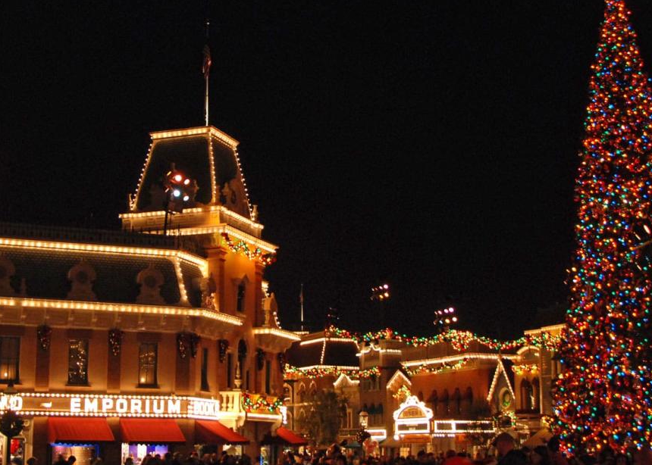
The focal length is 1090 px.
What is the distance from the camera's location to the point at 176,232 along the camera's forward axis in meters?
46.3

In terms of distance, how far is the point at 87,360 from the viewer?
132 feet

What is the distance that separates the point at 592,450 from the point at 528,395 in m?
49.8

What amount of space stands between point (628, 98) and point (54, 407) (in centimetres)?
2259

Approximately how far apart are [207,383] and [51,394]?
689 cm

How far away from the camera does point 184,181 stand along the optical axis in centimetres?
4633

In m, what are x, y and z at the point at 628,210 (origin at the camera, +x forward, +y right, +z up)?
(29.04, 8.02, 0.59)

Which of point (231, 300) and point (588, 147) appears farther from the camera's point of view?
point (231, 300)

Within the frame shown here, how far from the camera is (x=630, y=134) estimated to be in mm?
29207

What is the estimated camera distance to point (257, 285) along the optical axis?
4844 centimetres

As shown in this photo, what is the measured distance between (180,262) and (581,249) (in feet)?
59.8

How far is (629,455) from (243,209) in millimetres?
26052

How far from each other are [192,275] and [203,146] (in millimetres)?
7026

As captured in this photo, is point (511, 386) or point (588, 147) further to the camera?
point (511, 386)

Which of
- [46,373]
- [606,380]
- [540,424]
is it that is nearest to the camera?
[606,380]

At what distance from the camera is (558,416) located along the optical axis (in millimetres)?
29856

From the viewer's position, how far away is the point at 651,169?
2907 centimetres

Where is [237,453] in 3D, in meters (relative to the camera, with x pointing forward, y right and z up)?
(46.93, -3.83, -9.59)

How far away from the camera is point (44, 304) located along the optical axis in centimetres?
3926

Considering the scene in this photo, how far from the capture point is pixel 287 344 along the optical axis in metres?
51.3

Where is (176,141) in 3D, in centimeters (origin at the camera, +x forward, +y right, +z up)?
(4876, -672, 406)

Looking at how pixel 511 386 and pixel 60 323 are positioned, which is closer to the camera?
pixel 60 323

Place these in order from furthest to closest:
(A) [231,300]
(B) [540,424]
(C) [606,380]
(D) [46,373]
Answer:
(B) [540,424] > (A) [231,300] > (D) [46,373] > (C) [606,380]
